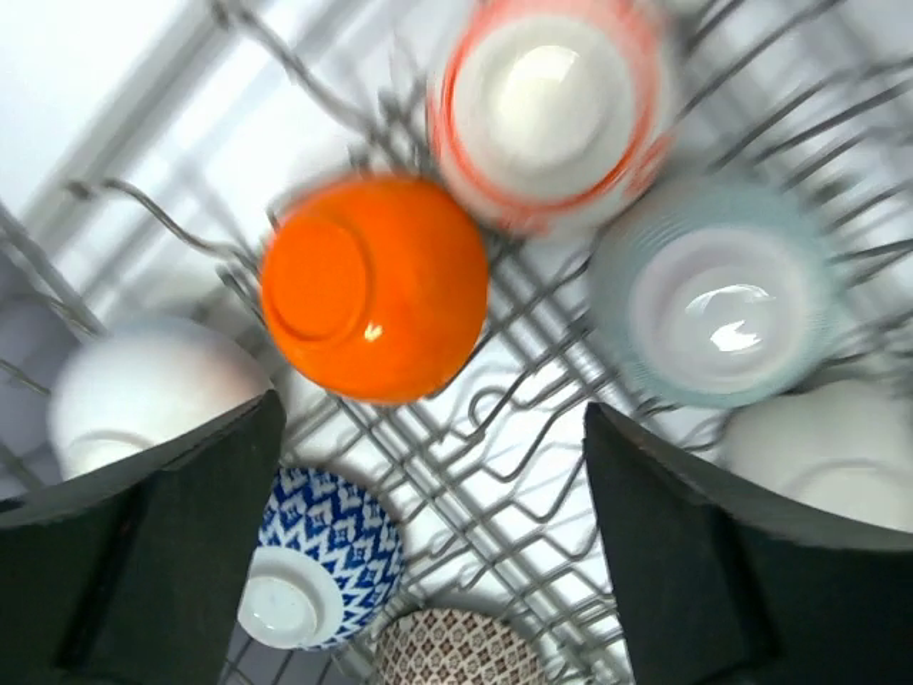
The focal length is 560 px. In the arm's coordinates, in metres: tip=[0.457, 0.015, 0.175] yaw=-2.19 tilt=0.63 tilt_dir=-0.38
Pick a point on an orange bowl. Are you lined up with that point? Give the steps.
Orange bowl: at (375, 296)
Going straight down, the gripper lands at: (489, 316)
Error right in the image: about -0.041 m
Error up in the image: about 0.016 m
Image right, in the arm's axes = (cos(yaw), sin(yaw)) = (cos(-2.19), sin(-2.19)) = (-0.580, -0.814)
Image up, in the arm's axes = (-sin(yaw), cos(yaw)) = (0.814, -0.580)
Move = error right * image right + error up * image up = -0.041 * (-0.580, -0.814) + 0.016 * (0.814, -0.580) = (0.037, 0.024) m
Goal = tip + move = (0.457, 0.015) + (0.037, 0.024) = (0.494, 0.039) m
Length of the move = sqrt(0.037^2 + 0.024^2) = 0.044 m
Lined up (within 0.02 m)? 0.044 >= 0.02, so no
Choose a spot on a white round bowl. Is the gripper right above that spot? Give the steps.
White round bowl: at (150, 381)
Going straight down, the gripper lands at: (489, 316)
Error right in the image: about -0.160 m
Error up in the image: about -0.033 m
Image right, in the arm's axes = (cos(yaw), sin(yaw)) = (cos(-2.19), sin(-2.19)) = (-0.580, -0.814)
Image up, in the arm's axes = (-sin(yaw), cos(yaw)) = (0.814, -0.580)
Move = error right * image right + error up * image up = -0.160 * (-0.580, -0.814) + (-0.033) * (0.814, -0.580) = (0.066, 0.149) m
Goal = tip + move = (0.457, 0.015) + (0.066, 0.149) = (0.523, 0.164) m
Length of the move = sqrt(0.066^2 + 0.149^2) = 0.163 m
Lined up (within 0.02 m)? 0.163 >= 0.02, so no
